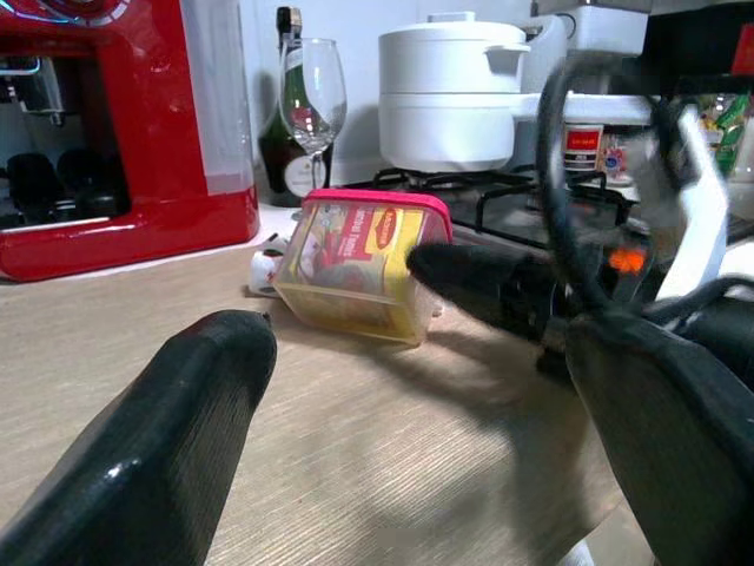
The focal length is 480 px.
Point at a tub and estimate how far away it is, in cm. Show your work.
Pixel: (359, 265)
Edge pixels: (347, 332), (381, 191)
Apparent size = sqrt((381 - 347)**2 + (332 - 191)**2) = 145 px
True size ~ 8.4 cm
Depth = focal length * true size / apparent size = 480 * 8.4 / 145 = 27.8 cm
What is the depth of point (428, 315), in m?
0.277
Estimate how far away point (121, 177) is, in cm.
41.9
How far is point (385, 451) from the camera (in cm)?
19.0
